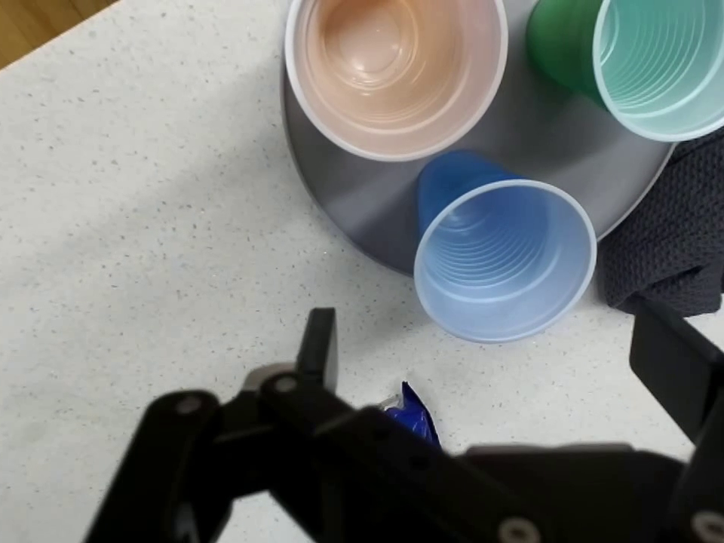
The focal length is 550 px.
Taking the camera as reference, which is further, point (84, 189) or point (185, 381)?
point (185, 381)

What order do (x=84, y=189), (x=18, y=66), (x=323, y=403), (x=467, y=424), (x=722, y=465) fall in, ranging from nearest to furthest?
1. (x=722, y=465)
2. (x=323, y=403)
3. (x=18, y=66)
4. (x=84, y=189)
5. (x=467, y=424)

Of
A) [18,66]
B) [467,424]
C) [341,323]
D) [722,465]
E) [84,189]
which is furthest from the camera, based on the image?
[467,424]

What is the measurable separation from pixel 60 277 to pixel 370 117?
0.814 ft

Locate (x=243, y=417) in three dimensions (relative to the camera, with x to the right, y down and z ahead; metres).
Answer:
(-0.024, 0.030, 0.114)

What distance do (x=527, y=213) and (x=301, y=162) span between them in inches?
5.70

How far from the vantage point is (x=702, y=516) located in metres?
0.069

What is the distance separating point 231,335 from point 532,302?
8.85 inches

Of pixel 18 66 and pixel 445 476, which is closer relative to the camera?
pixel 445 476

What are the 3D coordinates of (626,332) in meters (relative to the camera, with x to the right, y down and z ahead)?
(0.218, 0.050, 0.447)

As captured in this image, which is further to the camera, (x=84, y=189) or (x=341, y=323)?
(x=341, y=323)

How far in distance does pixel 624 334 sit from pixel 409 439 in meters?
0.417

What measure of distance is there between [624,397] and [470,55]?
0.355m

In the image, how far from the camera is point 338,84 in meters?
0.325

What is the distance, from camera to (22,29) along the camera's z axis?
108.5 cm

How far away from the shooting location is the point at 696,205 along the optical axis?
1.144 feet

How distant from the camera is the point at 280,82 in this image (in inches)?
12.98

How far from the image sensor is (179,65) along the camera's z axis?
1.098 ft

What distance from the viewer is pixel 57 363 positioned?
0.415 m

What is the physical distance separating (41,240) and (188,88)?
0.145 meters

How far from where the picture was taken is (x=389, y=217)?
38.1 centimetres

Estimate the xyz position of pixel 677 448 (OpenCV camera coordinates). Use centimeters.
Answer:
(29.7, 16.7, 51.0)

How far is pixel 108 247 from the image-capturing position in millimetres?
380
